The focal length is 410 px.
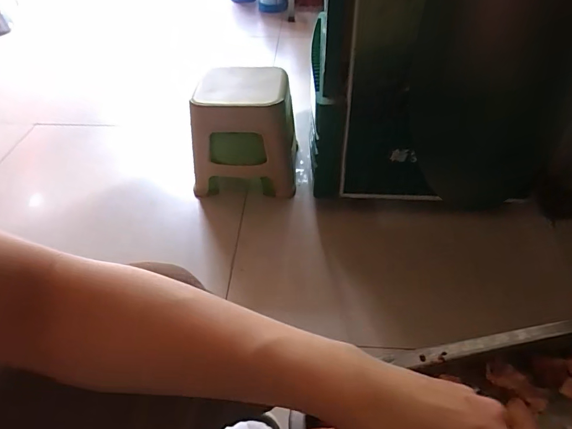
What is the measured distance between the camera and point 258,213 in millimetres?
1180

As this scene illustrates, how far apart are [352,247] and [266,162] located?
335 millimetres

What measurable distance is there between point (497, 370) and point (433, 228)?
76.6 centimetres

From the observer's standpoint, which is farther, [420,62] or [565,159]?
[565,159]

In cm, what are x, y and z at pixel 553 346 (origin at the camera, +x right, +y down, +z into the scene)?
(22.3, 11.0, 34.4)

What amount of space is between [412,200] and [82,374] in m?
0.903

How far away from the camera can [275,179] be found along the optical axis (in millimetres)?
1120

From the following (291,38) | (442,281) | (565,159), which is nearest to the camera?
(565,159)

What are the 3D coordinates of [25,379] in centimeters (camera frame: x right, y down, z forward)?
(-22.3, 14.1, 35.3)

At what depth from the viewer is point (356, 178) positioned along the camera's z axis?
101.9 centimetres

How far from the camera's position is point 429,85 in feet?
2.699

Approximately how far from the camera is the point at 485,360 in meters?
0.339

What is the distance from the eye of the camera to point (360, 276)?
118.7 cm

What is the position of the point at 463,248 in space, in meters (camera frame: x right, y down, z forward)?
(0.470, 0.090, 1.090)

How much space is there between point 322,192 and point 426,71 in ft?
1.301

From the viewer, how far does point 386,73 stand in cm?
84.4

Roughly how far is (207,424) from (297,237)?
2.398 feet

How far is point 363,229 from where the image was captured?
111.2 cm

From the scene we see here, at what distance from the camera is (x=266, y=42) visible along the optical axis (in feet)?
7.201

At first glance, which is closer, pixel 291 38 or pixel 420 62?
pixel 420 62

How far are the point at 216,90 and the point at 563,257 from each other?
98.6 cm

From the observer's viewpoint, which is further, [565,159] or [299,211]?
[299,211]

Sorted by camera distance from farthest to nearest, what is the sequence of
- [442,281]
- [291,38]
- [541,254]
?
[291,38] → [442,281] → [541,254]
